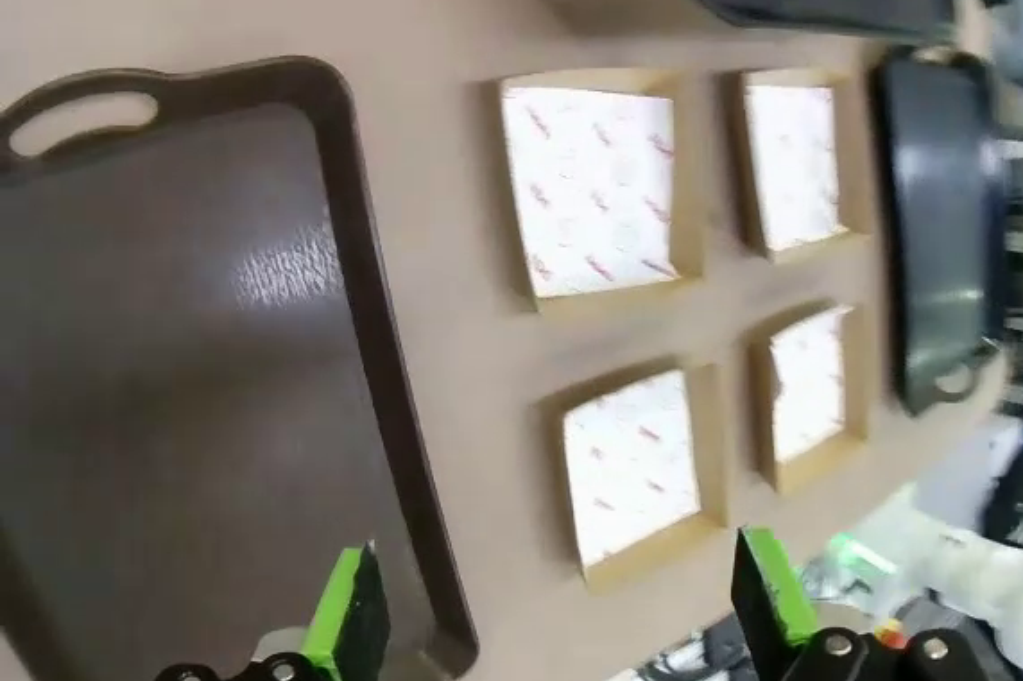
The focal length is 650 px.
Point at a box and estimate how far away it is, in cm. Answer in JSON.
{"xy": [563, 212], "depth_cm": 40.1}
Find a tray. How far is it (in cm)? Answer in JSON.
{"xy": [208, 423], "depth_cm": 30.9}
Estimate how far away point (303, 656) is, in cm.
9.1
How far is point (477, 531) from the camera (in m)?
0.41
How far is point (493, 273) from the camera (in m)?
0.38
